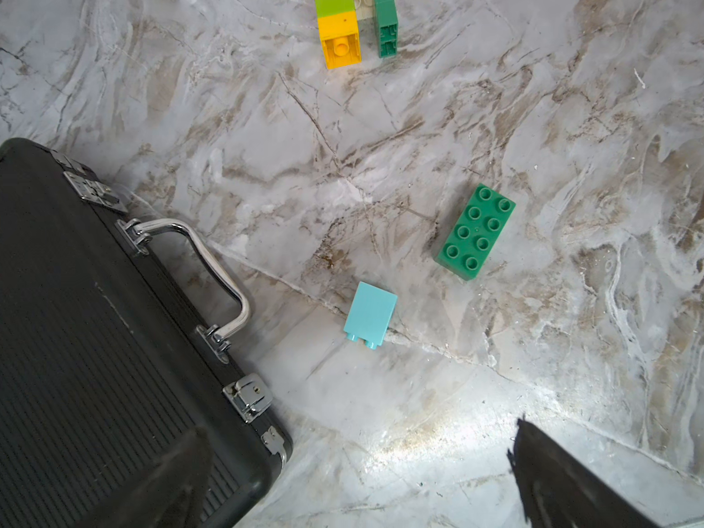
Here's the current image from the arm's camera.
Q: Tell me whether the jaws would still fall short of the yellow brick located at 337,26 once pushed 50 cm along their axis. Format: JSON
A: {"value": false}
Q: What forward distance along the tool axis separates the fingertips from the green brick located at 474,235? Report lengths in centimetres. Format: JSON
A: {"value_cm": 15.6}
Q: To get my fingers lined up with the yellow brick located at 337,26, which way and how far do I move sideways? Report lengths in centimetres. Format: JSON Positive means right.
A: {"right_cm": -1.9}
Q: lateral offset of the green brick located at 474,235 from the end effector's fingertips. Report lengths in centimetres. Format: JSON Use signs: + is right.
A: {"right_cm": 8.6}
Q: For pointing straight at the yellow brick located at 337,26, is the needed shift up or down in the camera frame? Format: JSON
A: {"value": "up"}
